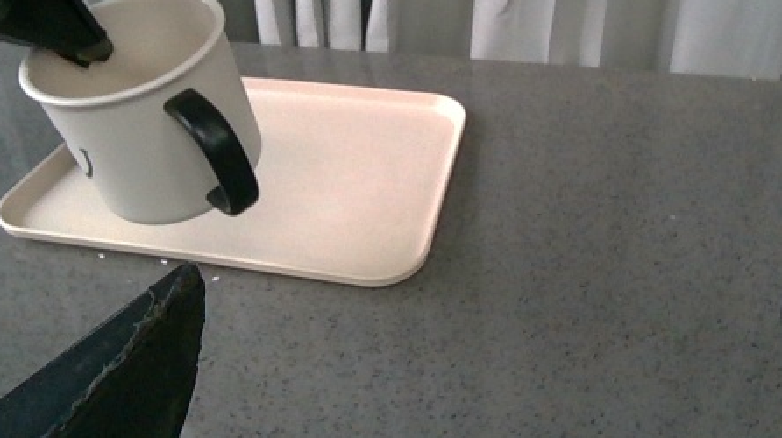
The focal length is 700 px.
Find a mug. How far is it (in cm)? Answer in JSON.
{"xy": [158, 123], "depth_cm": 33.7}
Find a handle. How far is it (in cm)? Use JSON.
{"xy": [235, 191], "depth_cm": 35.9}
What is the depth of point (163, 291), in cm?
8.9
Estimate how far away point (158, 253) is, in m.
0.45
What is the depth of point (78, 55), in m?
0.37
